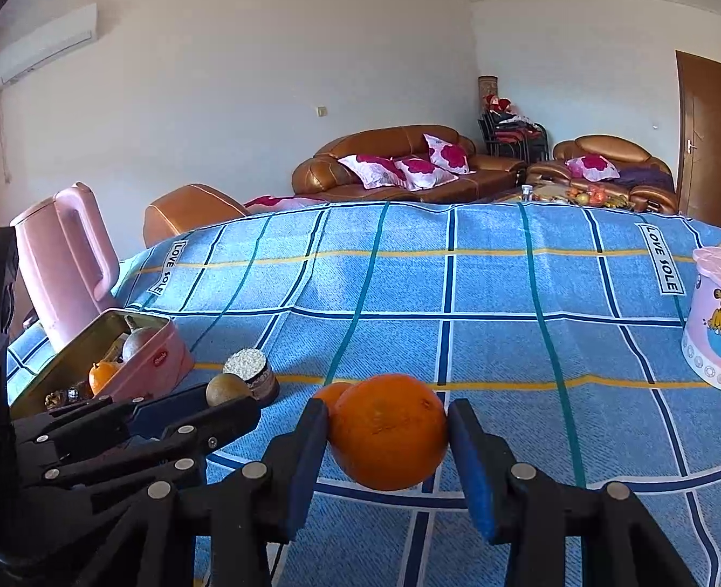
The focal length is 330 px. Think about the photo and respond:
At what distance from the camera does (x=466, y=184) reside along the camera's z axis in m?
2.459

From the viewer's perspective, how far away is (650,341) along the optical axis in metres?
0.191

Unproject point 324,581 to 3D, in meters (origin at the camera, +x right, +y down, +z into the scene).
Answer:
(-0.019, 0.128, 0.106)

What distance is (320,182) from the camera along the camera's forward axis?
2317 mm

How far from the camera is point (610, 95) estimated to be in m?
2.393

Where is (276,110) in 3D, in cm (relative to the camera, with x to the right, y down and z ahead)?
(-67.7, -143.8, 225.9)

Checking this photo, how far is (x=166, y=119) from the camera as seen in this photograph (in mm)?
1767

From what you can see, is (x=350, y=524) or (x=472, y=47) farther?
(x=472, y=47)

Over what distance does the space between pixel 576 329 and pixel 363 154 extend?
258.6 cm

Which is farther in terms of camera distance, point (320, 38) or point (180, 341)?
point (320, 38)

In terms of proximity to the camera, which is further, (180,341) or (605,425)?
(180,341)

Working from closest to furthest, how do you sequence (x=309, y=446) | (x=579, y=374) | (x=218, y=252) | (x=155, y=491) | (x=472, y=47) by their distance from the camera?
1. (x=155, y=491)
2. (x=309, y=446)
3. (x=579, y=374)
4. (x=218, y=252)
5. (x=472, y=47)

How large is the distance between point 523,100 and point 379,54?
6.373 ft

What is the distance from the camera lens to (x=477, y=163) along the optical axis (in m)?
2.988

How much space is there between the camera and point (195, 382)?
9.73 inches

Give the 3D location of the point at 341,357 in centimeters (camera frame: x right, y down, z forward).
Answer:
(-1.4, 4.8, 24.4)

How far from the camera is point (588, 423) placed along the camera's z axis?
0.146 m

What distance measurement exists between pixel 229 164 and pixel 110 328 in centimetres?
222.7

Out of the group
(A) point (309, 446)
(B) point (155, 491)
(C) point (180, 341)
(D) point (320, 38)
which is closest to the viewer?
(B) point (155, 491)

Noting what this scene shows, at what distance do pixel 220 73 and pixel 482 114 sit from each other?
3171mm

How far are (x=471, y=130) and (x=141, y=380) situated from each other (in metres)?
4.306

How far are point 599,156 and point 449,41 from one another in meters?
2.200

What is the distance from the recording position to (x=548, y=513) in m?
0.051
